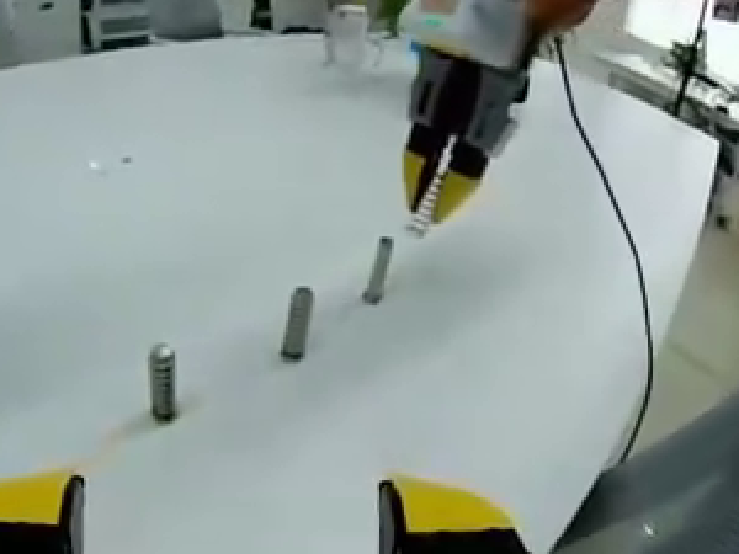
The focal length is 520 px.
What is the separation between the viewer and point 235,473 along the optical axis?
282mm

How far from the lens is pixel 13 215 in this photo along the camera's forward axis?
43.4 cm

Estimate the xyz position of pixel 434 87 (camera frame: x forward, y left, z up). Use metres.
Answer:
(0.363, -0.052, 0.136)

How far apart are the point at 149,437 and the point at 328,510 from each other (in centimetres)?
11.7

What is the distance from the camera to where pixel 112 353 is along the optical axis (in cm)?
33.0

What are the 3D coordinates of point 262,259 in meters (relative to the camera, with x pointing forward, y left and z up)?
(0.460, 0.096, 0.015)

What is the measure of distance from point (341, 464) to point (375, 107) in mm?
737

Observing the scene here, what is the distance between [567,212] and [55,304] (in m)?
0.62

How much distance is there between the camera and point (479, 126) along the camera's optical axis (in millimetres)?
355

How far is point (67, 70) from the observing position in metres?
0.87

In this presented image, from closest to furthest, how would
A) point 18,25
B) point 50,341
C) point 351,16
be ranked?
point 50,341, point 351,16, point 18,25

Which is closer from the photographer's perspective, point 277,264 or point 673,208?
point 277,264

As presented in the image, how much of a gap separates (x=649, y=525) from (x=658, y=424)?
5.149 feet

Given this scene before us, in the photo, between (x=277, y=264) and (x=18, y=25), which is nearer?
(x=277, y=264)

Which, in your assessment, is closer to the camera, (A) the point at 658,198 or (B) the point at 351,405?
(B) the point at 351,405

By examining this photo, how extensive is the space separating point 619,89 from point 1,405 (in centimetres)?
371.4

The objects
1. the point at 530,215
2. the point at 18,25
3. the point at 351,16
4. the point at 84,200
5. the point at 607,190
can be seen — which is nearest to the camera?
the point at 84,200

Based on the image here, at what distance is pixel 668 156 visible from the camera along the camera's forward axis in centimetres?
111.8

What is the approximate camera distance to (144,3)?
7.796 ft

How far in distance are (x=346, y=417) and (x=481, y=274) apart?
0.23 meters

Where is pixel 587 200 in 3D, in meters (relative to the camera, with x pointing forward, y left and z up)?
(0.738, -0.335, 0.107)

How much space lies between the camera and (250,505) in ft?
0.88

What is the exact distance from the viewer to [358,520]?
0.28 m
